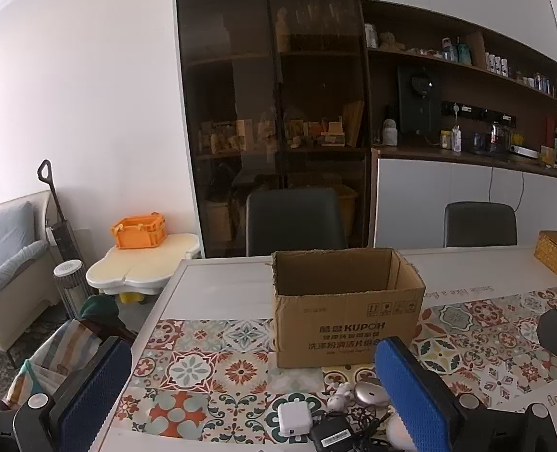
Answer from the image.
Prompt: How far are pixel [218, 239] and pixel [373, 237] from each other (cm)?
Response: Close to 79.3 centimeters.

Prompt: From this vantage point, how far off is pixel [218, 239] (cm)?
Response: Its depth is about 154.4 centimeters.

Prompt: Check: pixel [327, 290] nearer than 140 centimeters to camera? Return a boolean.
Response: True

